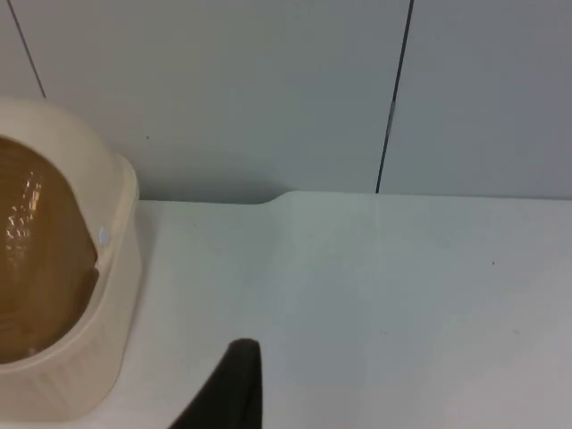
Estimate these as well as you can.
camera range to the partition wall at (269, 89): 619 mm
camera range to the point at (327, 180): 724 mm
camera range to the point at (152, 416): 519 mm
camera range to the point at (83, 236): 454 mm
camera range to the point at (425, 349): 570 mm
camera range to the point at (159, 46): 583 mm
